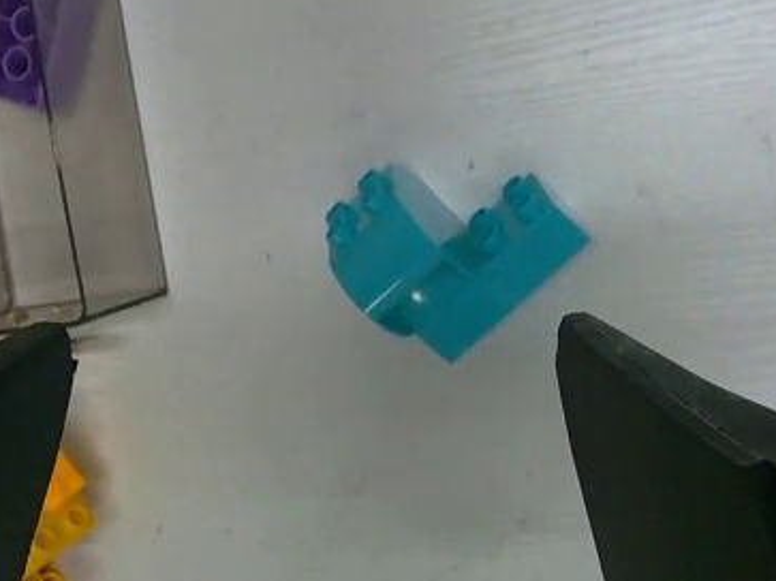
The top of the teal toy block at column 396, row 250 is 0.060 meters above the table.
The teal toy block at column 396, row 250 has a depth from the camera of 0.262 meters.
